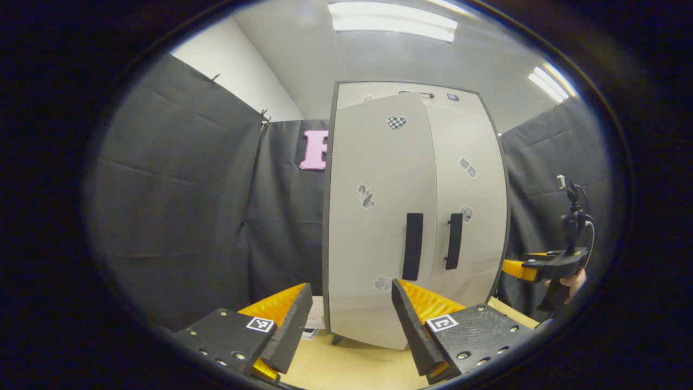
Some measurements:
the surface at [368, 129] depth from viewpoint (centimetres)	41.9
depth difference (the surface at [235, 177] farther than the surface at [341, 224]) (centimetres)	46.0
straight-line distance the surface at [336, 70] to the surface at [368, 129] (centimetres)	178.8
distance from camera to the surface at [478, 196] (centimetres)	34.9
the surface at [403, 187] depth value (centimetres)	37.0
dist the surface at [347, 295] to the surface at [403, 187] (centimetres)	34.3
distance from the surface at [341, 224] to the surface at [235, 177] (centimetres)	83.6
